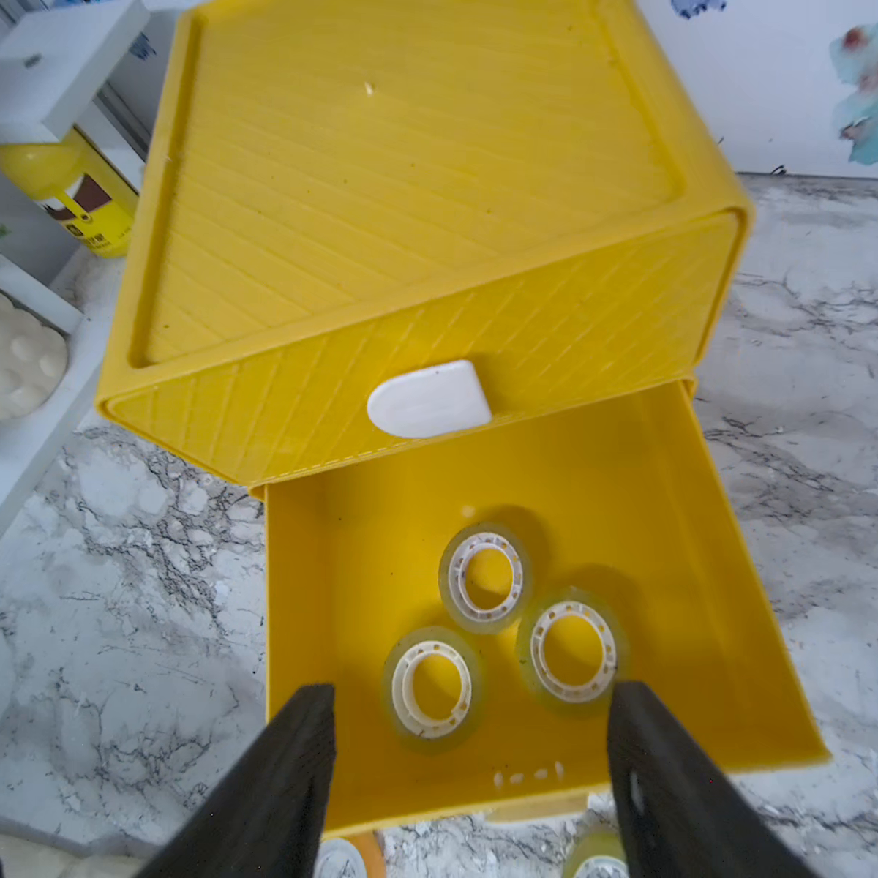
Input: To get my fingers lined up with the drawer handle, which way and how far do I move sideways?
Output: Maybe 1.1 cm to the left.
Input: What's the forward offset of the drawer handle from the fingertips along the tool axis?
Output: Estimated 7.8 cm.
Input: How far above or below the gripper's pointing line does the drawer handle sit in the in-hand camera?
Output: You need 2.8 cm up.
